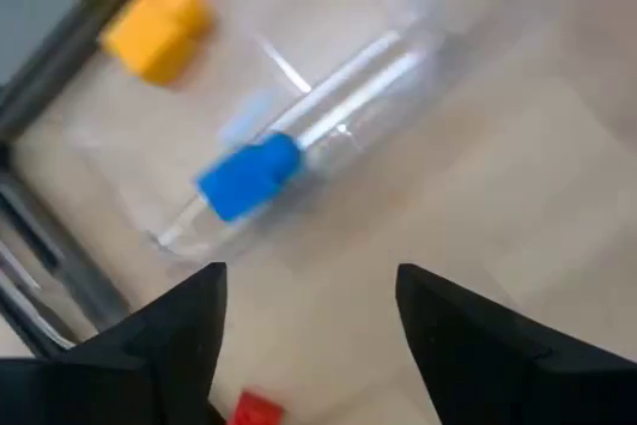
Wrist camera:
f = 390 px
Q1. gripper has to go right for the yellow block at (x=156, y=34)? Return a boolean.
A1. false

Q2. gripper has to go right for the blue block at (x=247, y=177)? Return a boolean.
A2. false

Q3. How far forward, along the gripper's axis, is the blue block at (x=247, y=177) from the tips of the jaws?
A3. 115 millimeters

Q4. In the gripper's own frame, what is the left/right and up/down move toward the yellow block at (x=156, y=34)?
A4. left 77 millimeters, then up 79 millimeters

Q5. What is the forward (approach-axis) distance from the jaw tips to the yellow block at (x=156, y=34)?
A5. 139 millimeters

